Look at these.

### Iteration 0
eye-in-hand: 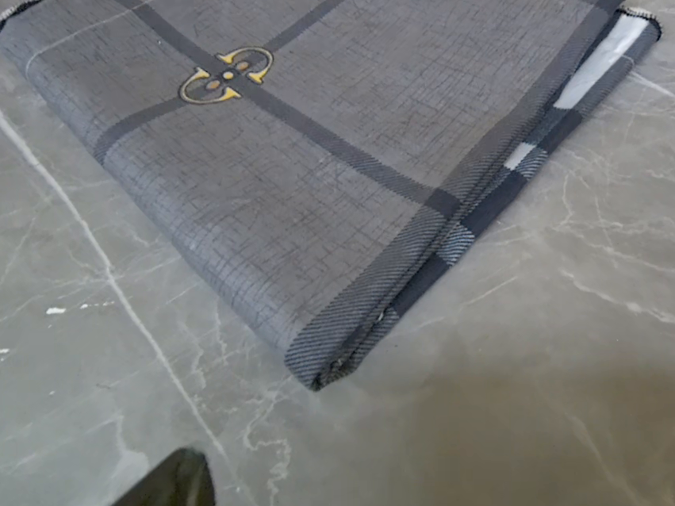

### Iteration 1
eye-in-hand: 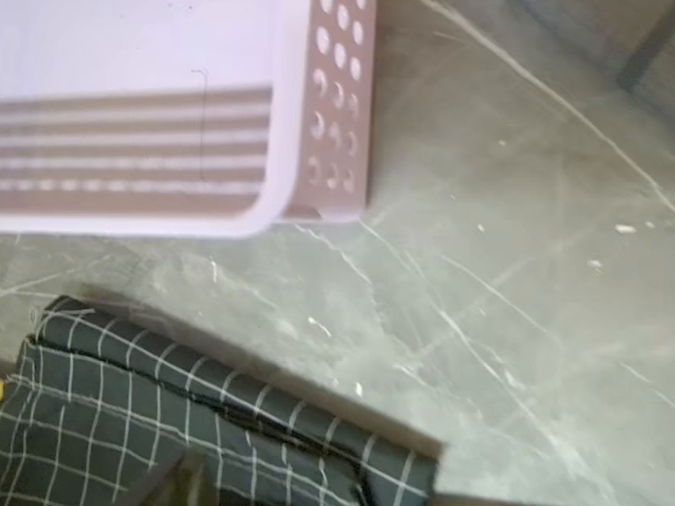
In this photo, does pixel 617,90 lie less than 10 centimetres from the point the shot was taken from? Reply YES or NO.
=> NO.
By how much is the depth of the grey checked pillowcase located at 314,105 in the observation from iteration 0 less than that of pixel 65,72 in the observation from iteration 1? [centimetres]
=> 9.3 centimetres.
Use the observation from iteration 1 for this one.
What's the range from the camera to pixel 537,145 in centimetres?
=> About 20.9 centimetres.
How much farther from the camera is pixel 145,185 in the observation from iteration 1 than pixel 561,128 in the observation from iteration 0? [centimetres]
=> 9.8 centimetres.
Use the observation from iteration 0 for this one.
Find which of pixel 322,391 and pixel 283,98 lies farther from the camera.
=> Pixel 283,98.
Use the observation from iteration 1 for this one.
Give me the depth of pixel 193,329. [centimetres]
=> About 28.4 centimetres.
